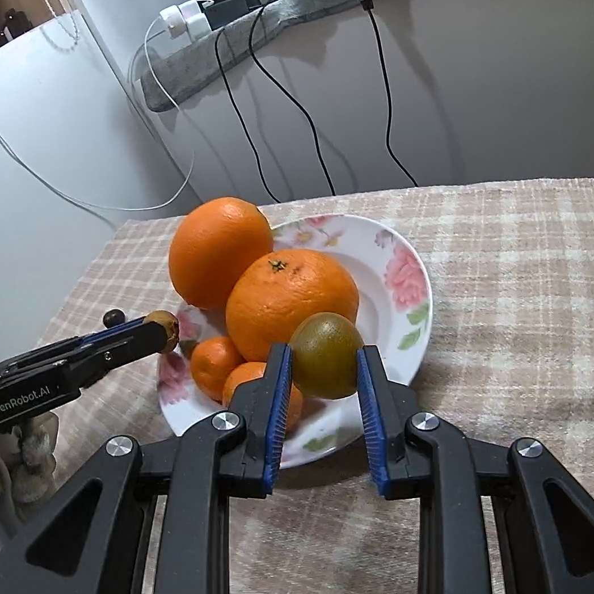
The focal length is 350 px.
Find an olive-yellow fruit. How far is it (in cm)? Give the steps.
Position in the image: (325, 342)
Edges: (318, 397), (330, 312)
Span in the image = sqrt((330 - 318)^2 + (397 - 312)^2) = 86 px
Physical span ≈ 3.3 cm
Distance from the camera = focal length * physical span / span in the image = 350 * 3.3 / 86 = 13.4 cm
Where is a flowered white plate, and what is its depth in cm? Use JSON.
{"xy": [388, 273], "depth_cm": 20.5}
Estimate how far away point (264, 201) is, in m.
0.633
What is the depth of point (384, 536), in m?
0.121
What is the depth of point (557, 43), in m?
0.265
